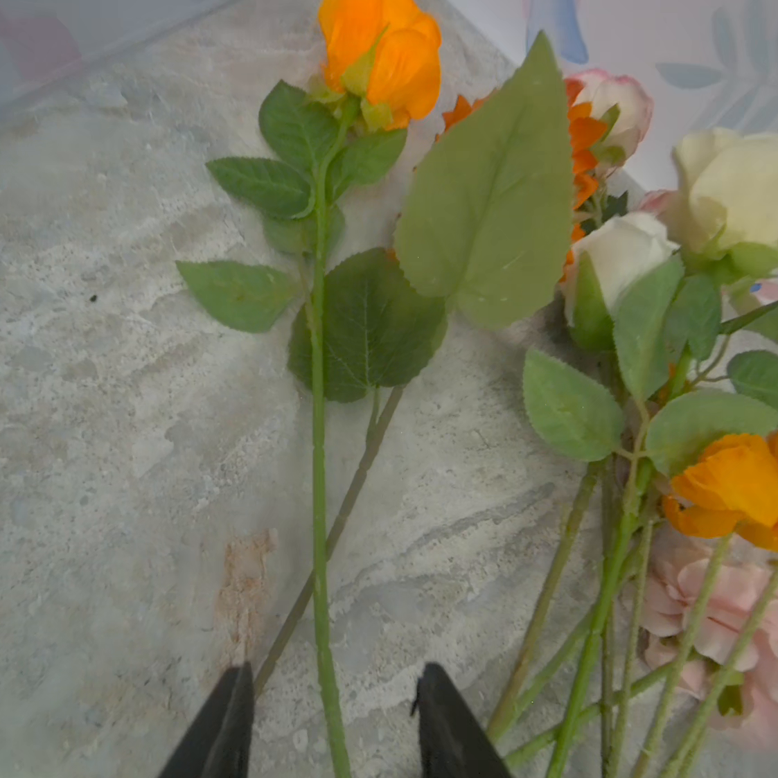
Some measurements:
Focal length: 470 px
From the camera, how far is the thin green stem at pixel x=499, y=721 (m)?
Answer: 0.182 m.
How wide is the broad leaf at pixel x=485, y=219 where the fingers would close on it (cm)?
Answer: 6.0 cm.
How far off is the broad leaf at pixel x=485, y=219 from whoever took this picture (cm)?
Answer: 19.2 cm.
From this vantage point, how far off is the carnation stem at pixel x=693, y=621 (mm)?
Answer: 188 mm.
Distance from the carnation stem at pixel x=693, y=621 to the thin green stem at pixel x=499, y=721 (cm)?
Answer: 8.8 cm.
